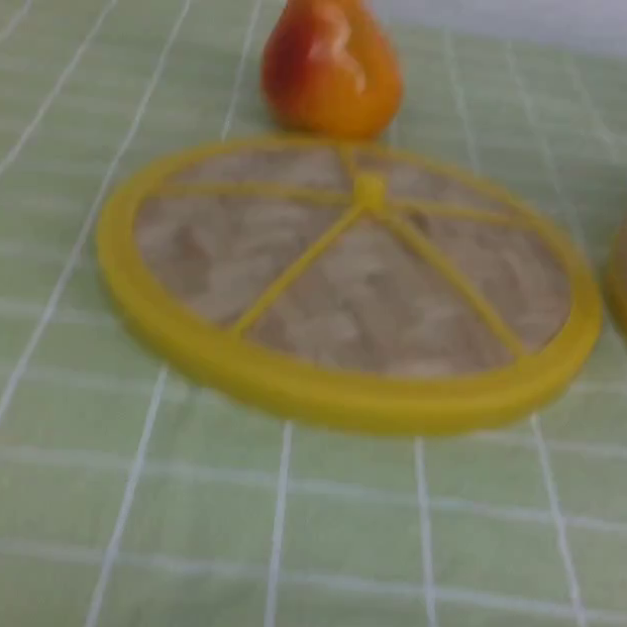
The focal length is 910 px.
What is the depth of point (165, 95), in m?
0.517
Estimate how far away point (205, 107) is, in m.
0.515
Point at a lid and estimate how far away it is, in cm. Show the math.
Location: (335, 276)
Edges: (99, 233), (595, 336)
Apparent size = √((595 − 99)² + (336 − 233)²) = 507 px
Real size ≈ 20.9 cm
Depth = focal length × real size ÷ apparent size = 910 × 20.9 ÷ 507 = 37.5 cm
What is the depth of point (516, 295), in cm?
38.1
